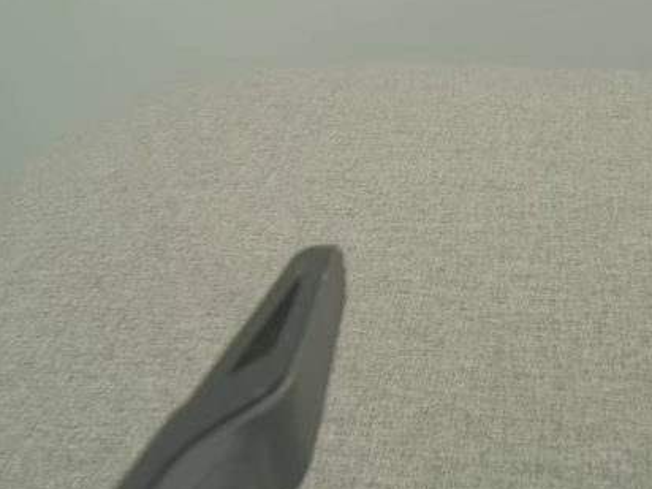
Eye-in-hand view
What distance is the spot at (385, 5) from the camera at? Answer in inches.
28.7 inches

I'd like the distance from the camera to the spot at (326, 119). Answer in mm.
389 millimeters

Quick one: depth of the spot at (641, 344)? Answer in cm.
22.6 centimeters

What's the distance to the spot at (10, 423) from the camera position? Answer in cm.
25.9 centimeters

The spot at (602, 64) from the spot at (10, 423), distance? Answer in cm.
61.5 centimeters

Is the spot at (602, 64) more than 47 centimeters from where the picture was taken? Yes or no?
yes

